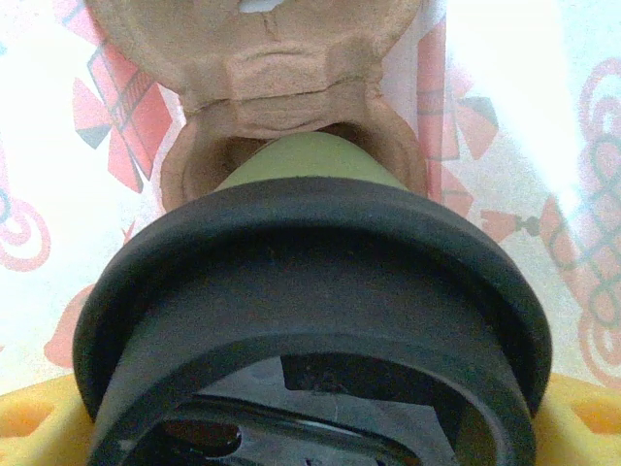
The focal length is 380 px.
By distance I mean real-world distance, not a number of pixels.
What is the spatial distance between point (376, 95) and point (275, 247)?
3.98 inches

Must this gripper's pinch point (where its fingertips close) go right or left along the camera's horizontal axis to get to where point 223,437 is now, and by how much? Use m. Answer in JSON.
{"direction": "left", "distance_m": 0.018}

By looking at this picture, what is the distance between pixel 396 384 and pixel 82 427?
0.059 m

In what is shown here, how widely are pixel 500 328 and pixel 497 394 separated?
0.058 ft

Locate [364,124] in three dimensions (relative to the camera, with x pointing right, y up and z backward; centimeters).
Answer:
(2.0, 4.2, -14.3)

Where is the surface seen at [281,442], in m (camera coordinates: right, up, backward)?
(-0.006, -0.040, -0.074)

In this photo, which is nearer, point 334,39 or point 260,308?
point 260,308

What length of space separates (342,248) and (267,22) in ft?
0.358

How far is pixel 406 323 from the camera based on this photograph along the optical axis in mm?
52

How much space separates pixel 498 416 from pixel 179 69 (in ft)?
0.447

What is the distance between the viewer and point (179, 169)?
0.151 m

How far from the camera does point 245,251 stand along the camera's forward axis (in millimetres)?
60

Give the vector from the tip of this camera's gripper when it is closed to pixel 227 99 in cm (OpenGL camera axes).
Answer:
(-3.1, 8.5, -4.5)

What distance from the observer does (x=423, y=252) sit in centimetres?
6.3

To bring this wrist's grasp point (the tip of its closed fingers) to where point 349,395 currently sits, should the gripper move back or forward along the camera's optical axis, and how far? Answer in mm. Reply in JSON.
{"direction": "back", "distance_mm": 22}

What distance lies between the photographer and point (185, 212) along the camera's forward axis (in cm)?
6.0

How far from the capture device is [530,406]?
72 millimetres

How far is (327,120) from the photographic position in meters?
0.139

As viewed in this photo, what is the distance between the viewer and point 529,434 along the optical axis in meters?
0.062

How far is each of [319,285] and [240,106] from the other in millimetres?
105

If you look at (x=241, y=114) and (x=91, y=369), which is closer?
(x=91, y=369)

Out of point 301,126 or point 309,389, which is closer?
point 309,389

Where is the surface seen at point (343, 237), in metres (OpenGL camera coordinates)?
(0.005, 0.000, -0.061)

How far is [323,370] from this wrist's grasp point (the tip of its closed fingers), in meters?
0.029

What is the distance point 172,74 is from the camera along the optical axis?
0.437ft
